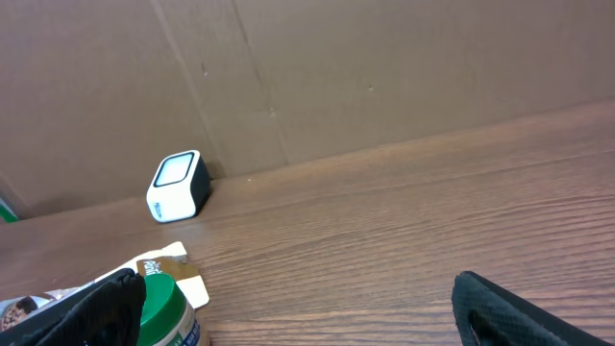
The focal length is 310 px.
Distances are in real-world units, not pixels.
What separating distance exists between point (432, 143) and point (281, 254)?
1.118 feet

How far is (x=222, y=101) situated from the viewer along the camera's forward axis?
2.040ft

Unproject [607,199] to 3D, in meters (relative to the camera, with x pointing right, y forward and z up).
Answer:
(0.325, 0.332, -0.030)

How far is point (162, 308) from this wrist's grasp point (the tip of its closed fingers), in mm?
210

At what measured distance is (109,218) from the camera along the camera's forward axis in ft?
2.213

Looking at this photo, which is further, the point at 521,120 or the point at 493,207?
the point at 521,120

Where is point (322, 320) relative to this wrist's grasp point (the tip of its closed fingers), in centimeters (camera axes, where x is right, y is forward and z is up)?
(1.7, 20.4, -10.9)

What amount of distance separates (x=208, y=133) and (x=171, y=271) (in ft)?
1.115

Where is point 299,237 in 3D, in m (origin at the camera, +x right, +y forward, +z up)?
(-0.007, 0.424, -0.090)

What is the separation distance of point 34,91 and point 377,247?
79.7cm

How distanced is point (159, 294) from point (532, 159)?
49.3cm

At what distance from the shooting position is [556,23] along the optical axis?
0.483 m

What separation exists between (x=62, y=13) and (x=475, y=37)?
750 millimetres

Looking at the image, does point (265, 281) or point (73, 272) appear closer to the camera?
point (265, 281)

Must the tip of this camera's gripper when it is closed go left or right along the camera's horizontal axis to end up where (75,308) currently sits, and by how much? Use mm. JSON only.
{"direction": "left", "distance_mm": 50}

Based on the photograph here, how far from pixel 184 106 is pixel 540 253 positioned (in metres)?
0.623

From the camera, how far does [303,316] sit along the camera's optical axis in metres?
0.309

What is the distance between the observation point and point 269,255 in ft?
1.340

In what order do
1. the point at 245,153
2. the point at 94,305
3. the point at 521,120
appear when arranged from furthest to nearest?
the point at 245,153, the point at 521,120, the point at 94,305

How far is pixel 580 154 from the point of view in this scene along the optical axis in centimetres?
41.2

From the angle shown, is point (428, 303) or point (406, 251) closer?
point (428, 303)

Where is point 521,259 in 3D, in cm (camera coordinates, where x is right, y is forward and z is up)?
(20.7, 29.5, -8.5)

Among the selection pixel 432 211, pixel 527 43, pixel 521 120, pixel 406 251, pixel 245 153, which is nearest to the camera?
pixel 406 251

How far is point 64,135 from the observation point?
2.377 feet

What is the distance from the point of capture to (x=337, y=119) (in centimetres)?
60.5

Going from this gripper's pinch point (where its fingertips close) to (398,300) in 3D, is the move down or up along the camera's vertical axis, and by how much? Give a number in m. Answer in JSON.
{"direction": "down", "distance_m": 0.088}

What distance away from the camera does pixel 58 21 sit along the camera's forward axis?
0.597 metres
